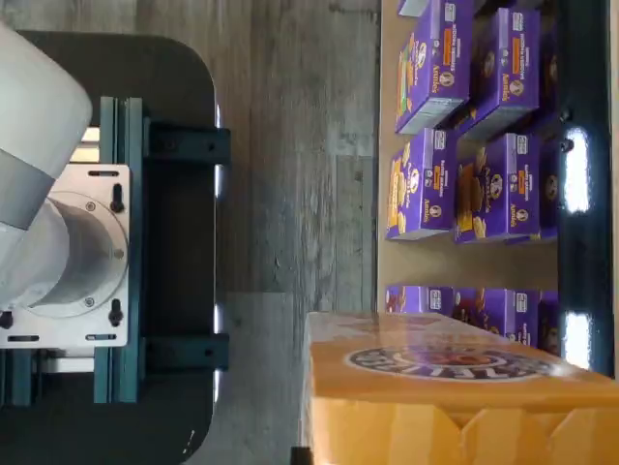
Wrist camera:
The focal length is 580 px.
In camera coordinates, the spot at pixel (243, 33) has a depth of 1054 millimeters.
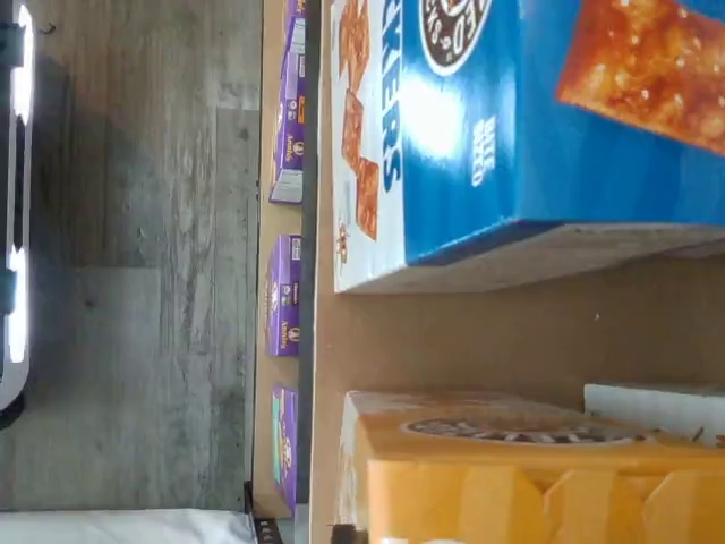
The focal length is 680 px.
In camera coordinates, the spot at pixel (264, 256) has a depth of 971 millimeters.
